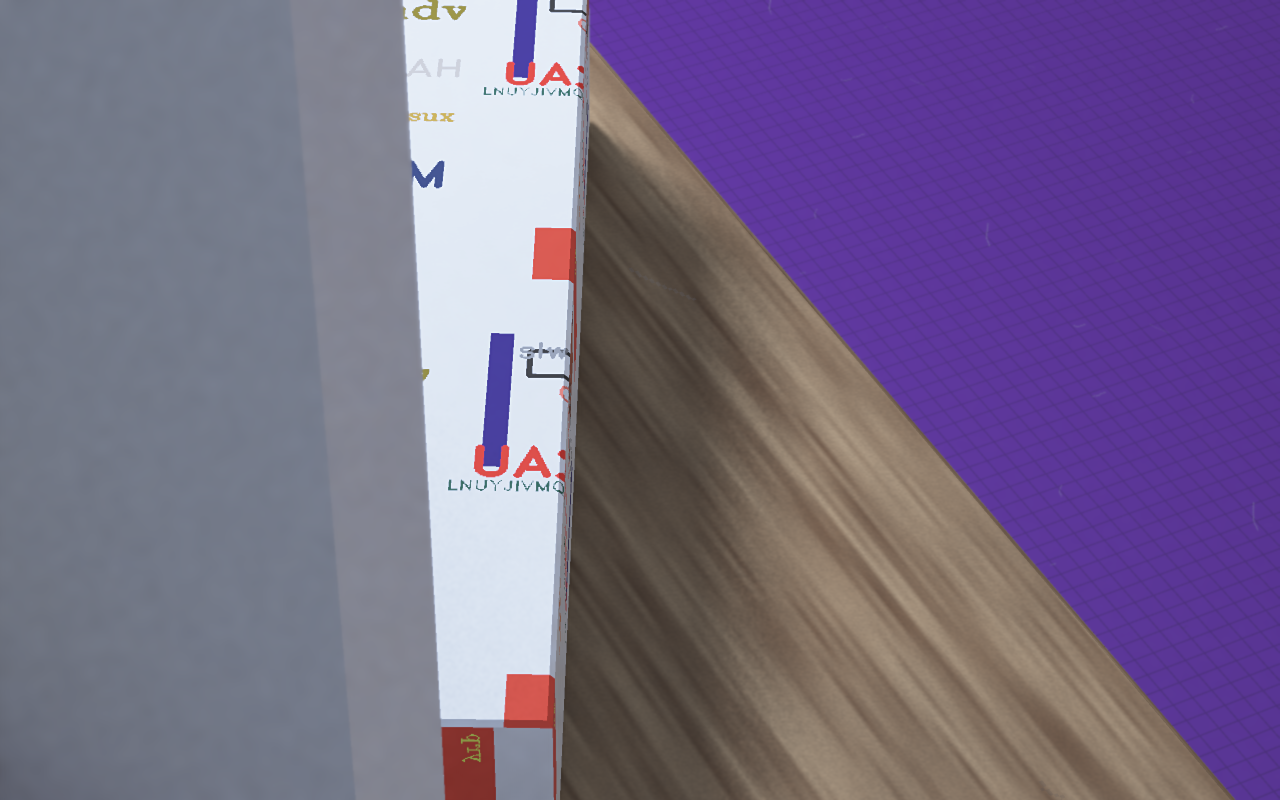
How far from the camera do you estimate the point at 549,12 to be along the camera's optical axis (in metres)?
0.556

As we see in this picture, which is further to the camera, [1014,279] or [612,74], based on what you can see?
[1014,279]

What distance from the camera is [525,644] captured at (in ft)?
1.422

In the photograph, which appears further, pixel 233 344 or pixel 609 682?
pixel 609 682

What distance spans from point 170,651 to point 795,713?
0.214 m

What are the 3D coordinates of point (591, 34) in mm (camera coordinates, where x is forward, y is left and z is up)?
(2158, 35, 263)

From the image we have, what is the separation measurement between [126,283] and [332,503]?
0.025 metres

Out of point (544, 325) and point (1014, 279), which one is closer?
point (544, 325)

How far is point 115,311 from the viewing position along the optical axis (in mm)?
250

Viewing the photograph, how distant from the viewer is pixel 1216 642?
1.702 metres

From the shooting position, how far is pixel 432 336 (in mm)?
485

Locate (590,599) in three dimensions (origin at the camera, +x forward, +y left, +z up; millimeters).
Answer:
(496, 8, -33)

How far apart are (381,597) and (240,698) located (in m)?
0.022

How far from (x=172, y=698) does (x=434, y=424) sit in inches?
7.51

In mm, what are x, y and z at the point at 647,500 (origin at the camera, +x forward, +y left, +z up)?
(514, -1, -17)

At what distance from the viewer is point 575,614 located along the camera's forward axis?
1.618 feet

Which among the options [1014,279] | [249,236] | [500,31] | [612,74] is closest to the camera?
[249,236]

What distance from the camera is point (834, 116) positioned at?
2.084 meters

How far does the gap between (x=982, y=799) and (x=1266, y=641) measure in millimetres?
1279

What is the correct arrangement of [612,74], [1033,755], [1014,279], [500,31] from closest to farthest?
1. [1033,755]
2. [500,31]
3. [612,74]
4. [1014,279]

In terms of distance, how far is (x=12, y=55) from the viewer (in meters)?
0.239

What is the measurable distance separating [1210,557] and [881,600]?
4.245 feet

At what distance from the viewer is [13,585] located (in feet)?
0.942
